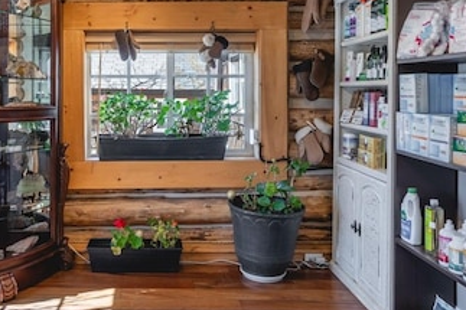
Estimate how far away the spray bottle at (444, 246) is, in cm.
210.9
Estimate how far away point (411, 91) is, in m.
2.295
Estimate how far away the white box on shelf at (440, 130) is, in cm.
209.6
